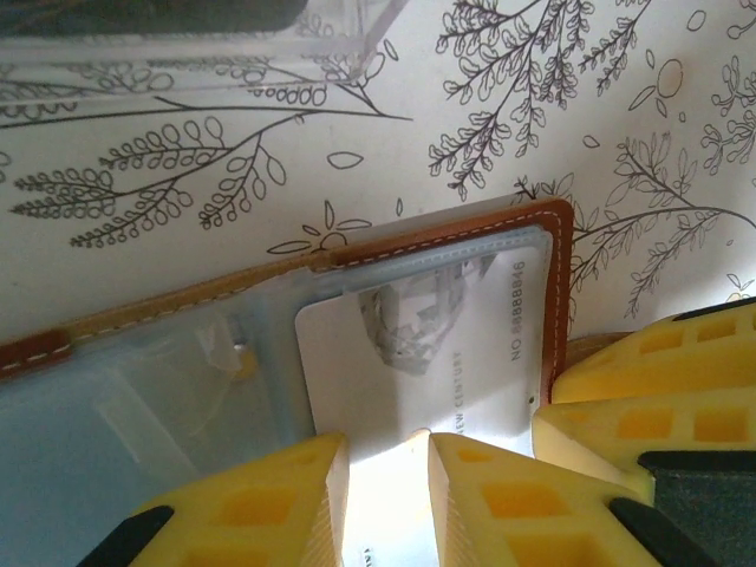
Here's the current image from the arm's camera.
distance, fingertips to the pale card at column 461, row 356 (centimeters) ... 2.5
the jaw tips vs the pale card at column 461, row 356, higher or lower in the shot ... lower
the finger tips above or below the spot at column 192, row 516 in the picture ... above
